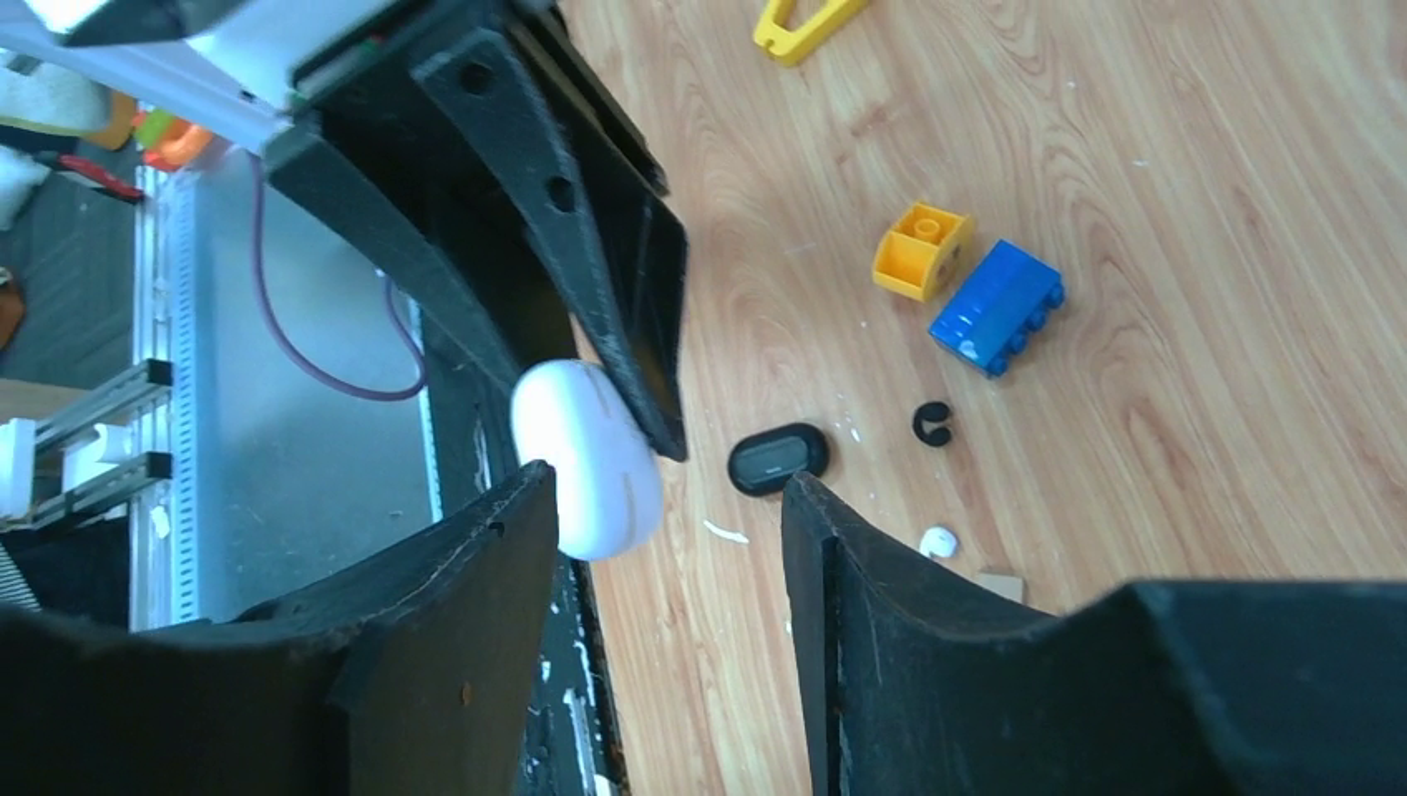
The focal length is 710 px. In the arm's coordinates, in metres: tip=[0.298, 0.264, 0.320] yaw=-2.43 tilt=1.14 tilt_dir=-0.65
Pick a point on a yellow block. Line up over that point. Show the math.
Yellow block: pixel (923, 249)
Spot straight below the gripper: (906, 523)
Error right in the picture ~ 0.027 m
Error up in the picture ~ 0.147 m
Picture right, in the arm's axes = (cos(yaw), sin(yaw)) = (cos(-2.43), sin(-2.43)) = (-0.757, -0.653)
Picture up, in the arm's axes = (-sin(yaw), cos(yaw)) = (0.653, -0.757)
Move = error right * picture right + error up * picture up = 0.027 * (-0.757, -0.653) + 0.147 * (0.653, -0.757) = (0.076, -0.129) m
New position = tip + move = (0.298, 0.264) + (0.076, -0.129) = (0.374, 0.135) m
Length of the move = sqrt(0.076**2 + (-0.129)**2) = 0.150 m
Lined up before the move (within 0.02 m)? 0.150 >= 0.02, so no
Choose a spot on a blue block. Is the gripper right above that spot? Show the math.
Blue block: pixel (996, 305)
Spot straight below the gripper: (906, 523)
Error right in the picture ~ 0.061 m
Error up in the picture ~ 0.114 m
Picture right, in the arm's axes = (cos(yaw), sin(yaw)) = (cos(-2.43), sin(-2.43)) = (-0.757, -0.653)
Picture up, in the arm's axes = (-sin(yaw), cos(yaw)) = (0.653, -0.757)
Move = error right * picture right + error up * picture up = 0.061 * (-0.757, -0.653) + 0.114 * (0.653, -0.757) = (0.028, -0.126) m
New position = tip + move = (0.298, 0.264) + (0.028, -0.126) = (0.326, 0.138) m
Length of the move = sqrt(0.028**2 + (-0.126)**2) = 0.129 m
Lined up (within 0.02 m)? 0.129 >= 0.02, so no
